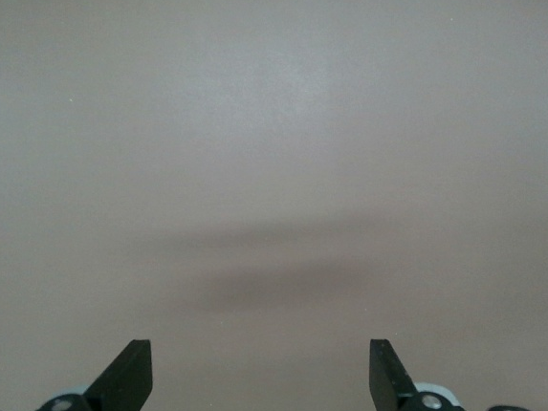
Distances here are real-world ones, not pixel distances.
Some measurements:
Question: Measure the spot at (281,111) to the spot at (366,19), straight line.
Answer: That's roughly 18.0 cm.

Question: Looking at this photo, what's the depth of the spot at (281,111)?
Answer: It's roughly 55.2 cm from the lens.

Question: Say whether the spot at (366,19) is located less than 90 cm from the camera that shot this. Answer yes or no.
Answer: Yes

